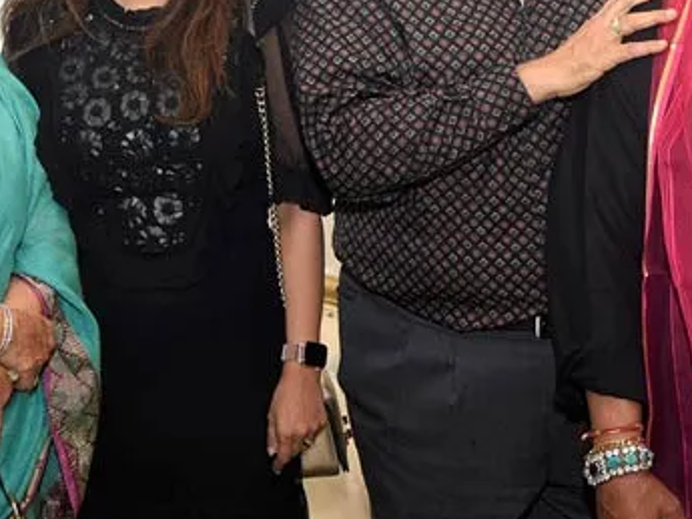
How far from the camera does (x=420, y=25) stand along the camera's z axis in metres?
2.54

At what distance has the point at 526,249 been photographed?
251cm

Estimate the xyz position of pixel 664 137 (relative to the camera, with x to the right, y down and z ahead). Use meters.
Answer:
(0.44, -0.17, 2.28)

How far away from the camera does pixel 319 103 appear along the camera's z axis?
254cm

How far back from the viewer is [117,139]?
2.55 meters

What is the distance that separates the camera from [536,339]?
2529 millimetres

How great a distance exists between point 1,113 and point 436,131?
0.68m

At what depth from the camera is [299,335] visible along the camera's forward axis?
8.89 feet

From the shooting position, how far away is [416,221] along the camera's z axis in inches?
100

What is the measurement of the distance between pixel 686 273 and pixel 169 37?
889mm

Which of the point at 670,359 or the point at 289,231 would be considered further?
the point at 289,231

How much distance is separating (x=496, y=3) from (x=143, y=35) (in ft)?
1.84

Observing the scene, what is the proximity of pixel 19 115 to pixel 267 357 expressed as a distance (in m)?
0.55

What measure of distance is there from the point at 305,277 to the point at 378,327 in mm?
190

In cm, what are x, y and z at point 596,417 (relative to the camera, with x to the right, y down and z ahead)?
(35, 22, 235)

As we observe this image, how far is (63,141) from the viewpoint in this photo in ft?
8.45

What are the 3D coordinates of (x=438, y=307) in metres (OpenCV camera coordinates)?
(0.14, 0.07, 2.57)

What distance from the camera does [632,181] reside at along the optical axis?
2340 mm

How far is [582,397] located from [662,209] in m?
0.31
